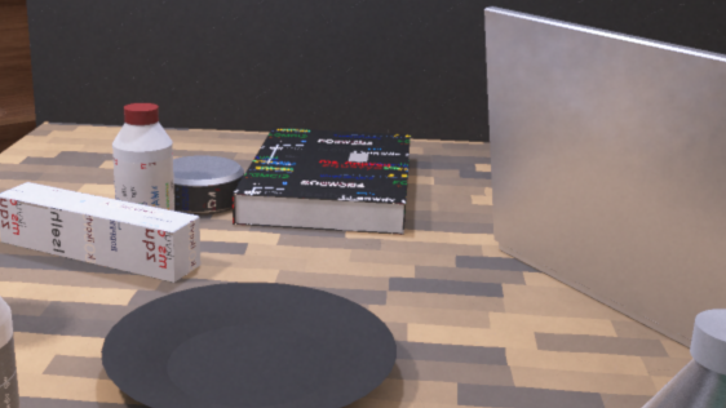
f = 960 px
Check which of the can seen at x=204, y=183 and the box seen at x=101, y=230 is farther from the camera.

The can, I'd say.

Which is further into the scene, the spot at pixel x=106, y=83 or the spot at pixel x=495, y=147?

The more distant is the spot at pixel x=106, y=83.

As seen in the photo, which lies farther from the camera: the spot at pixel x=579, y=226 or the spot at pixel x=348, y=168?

My answer is the spot at pixel x=348, y=168.

